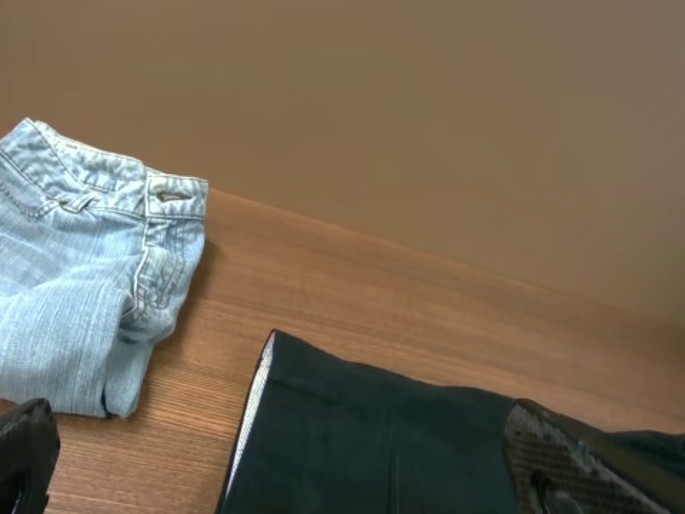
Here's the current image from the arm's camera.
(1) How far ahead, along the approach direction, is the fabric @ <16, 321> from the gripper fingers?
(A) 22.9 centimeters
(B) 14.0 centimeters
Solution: B
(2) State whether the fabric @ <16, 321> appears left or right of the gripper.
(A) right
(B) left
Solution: B
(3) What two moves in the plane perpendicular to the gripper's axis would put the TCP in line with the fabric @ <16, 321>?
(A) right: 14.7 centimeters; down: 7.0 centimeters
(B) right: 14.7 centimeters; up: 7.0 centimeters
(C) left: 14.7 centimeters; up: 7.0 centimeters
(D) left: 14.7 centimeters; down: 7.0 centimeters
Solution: D
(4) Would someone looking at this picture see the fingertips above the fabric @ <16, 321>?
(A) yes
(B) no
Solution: B
